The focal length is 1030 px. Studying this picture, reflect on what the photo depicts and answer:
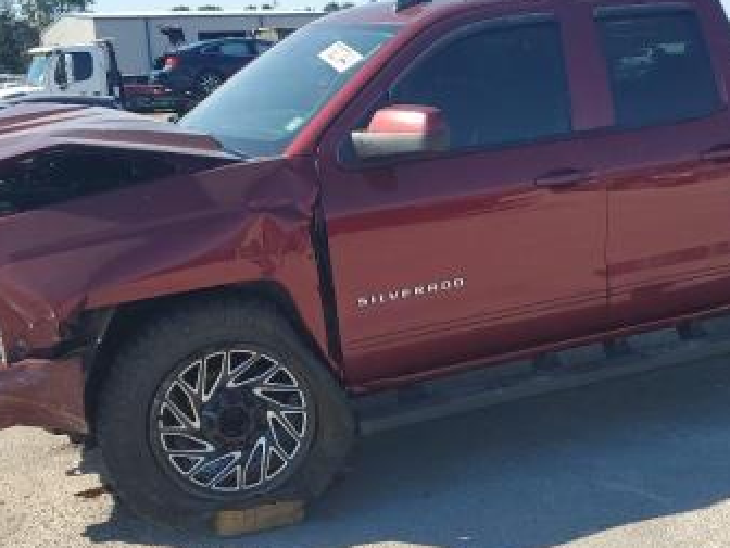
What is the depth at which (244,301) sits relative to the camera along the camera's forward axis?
161 inches

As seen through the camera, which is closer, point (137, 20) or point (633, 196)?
point (633, 196)

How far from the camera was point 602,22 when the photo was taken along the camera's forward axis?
449 centimetres

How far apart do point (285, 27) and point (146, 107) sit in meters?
11.9

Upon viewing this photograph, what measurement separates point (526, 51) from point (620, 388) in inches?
77.8

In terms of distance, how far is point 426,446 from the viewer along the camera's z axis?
488cm

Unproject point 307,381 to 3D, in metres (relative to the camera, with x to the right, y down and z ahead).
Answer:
(-0.22, 0.42, 4.08)

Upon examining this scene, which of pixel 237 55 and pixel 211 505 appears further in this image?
pixel 237 55

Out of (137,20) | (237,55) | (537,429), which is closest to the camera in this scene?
(537,429)

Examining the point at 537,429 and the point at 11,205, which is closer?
the point at 11,205

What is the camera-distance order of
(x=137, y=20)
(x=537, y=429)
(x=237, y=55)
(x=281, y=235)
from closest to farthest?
(x=281, y=235) → (x=537, y=429) → (x=237, y=55) → (x=137, y=20)

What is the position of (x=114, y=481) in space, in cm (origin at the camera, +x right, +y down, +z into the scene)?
(-95, 79, 405)

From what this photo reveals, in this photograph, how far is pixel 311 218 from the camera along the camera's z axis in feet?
13.1

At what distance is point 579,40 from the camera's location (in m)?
4.43

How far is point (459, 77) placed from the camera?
169 inches

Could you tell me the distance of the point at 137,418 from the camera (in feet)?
12.9

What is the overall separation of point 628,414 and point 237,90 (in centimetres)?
247

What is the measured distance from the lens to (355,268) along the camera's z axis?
4.07m

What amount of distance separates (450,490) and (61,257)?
1818 millimetres

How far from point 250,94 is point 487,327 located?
1.58 meters

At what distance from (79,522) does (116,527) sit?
18cm

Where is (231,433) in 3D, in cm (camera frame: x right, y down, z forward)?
(-51, 62, 409)

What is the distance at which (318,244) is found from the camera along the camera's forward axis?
403cm
